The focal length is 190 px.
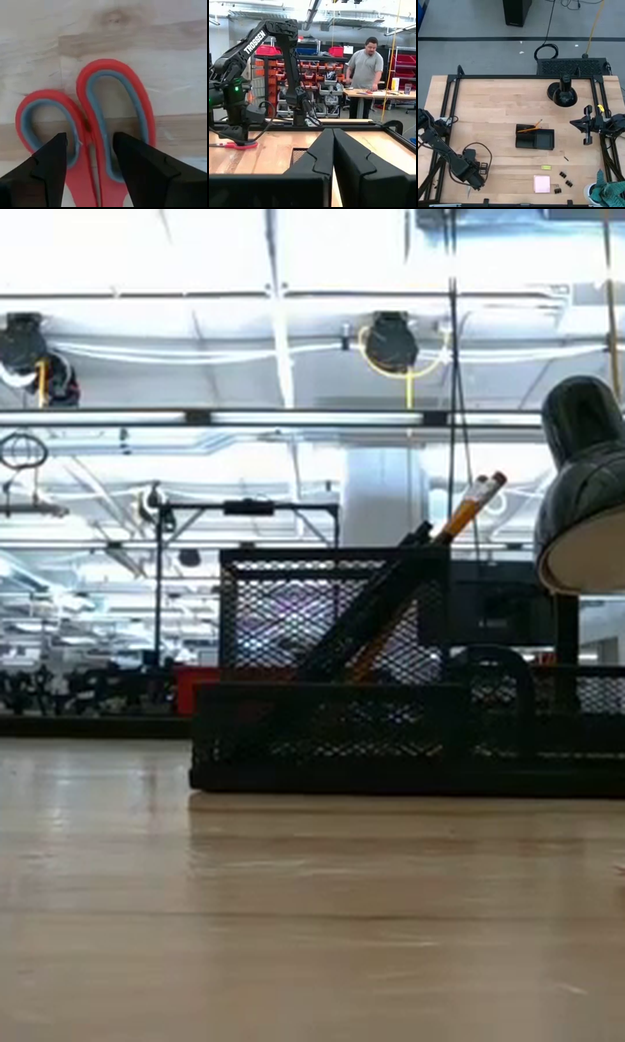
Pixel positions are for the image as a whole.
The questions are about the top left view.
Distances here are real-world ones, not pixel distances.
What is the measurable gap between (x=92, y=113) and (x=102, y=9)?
0.153 feet

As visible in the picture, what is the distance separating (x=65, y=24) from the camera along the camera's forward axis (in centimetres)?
8.4

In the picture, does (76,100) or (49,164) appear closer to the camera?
(49,164)

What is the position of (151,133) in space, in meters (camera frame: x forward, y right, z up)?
(0.092, 0.022, -0.014)

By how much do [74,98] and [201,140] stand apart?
63mm

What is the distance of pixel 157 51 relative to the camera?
8.8cm

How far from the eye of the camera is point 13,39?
0.275ft

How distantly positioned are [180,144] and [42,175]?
6.9cm

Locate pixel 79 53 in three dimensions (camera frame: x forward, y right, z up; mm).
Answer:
(86, -12, 23)

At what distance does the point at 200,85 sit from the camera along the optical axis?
0.091m

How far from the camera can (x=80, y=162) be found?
0.096 meters

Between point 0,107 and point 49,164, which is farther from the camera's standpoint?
point 0,107

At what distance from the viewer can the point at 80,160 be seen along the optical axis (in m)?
0.096

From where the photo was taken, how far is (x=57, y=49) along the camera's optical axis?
0.281ft

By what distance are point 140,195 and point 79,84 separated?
0.178ft

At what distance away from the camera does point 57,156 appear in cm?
7.5
